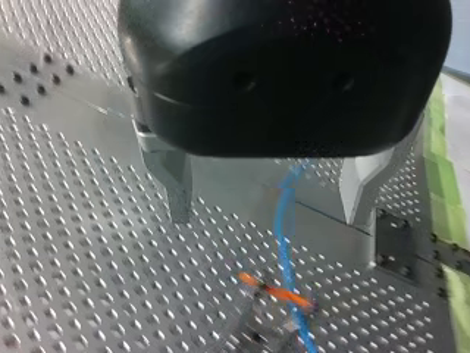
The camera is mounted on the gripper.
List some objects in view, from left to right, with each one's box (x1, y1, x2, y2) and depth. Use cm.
- orange zip tie: [238, 272, 313, 307]; 41.7 cm
- blue cable: [273, 163, 317, 353]; 52.5 cm
- green tape: [424, 81, 469, 249]; 61.0 cm

